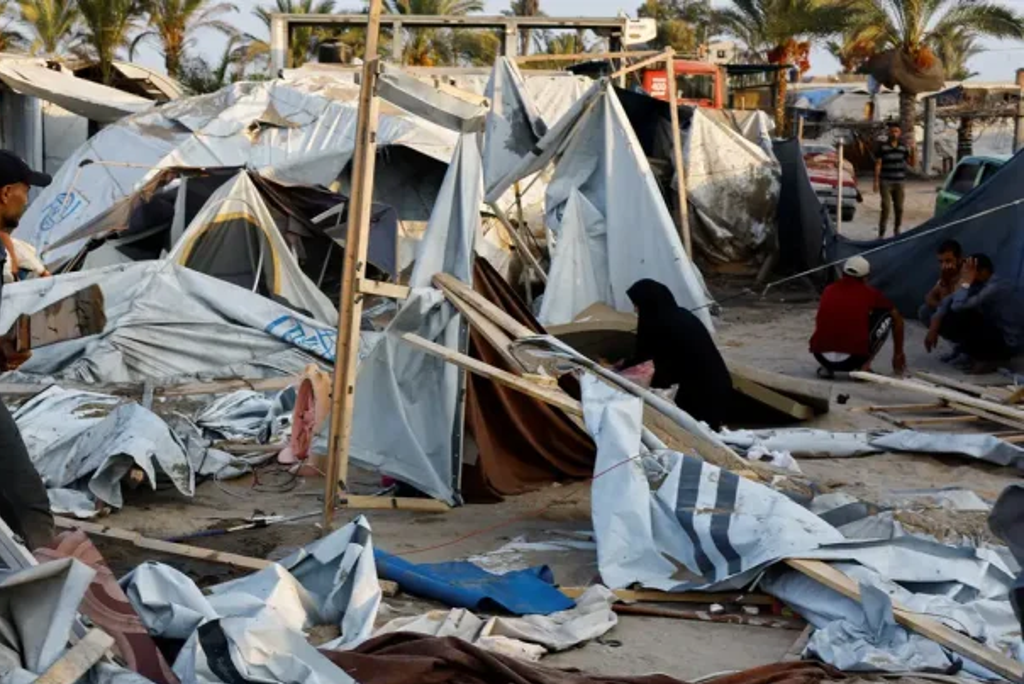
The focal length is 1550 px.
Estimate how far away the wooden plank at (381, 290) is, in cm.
693.0
